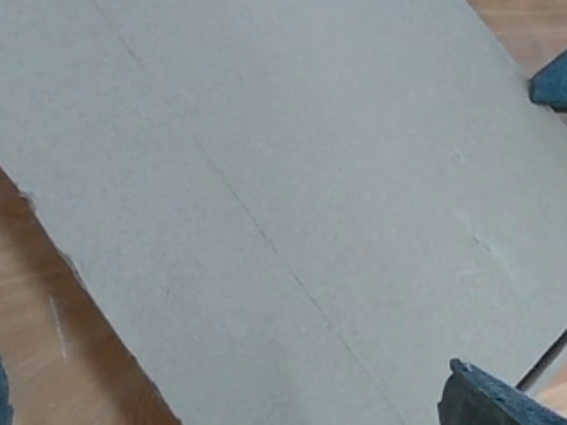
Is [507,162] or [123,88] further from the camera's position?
[507,162]

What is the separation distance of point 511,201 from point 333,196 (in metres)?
0.085

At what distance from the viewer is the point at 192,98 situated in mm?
253

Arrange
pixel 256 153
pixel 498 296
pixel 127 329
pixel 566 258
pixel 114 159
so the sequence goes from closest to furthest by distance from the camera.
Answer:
1. pixel 127 329
2. pixel 114 159
3. pixel 256 153
4. pixel 498 296
5. pixel 566 258

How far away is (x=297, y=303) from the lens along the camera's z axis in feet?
0.773

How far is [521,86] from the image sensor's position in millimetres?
352

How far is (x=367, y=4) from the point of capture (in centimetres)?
32.3

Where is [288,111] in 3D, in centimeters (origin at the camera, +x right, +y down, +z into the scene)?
(0.1, -3.5, 27.2)

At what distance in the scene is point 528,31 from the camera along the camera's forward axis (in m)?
0.505

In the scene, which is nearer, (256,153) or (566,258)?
(256,153)

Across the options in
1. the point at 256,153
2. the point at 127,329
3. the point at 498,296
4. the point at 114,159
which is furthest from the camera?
the point at 498,296

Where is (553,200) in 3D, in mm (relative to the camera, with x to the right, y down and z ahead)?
(110, -4, 324)

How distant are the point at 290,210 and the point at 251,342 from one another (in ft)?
0.162

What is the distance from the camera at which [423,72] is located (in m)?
0.321

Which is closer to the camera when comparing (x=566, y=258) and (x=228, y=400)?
(x=228, y=400)

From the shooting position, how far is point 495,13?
1.629 ft

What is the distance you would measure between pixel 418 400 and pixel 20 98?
5.96 inches

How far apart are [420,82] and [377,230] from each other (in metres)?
0.080

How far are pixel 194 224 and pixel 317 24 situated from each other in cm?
11.0

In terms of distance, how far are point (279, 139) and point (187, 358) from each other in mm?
88

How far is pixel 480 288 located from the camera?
0.277 meters

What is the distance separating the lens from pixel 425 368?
9.74 inches

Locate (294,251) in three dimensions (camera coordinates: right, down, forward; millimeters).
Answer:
(3, 13, 244)
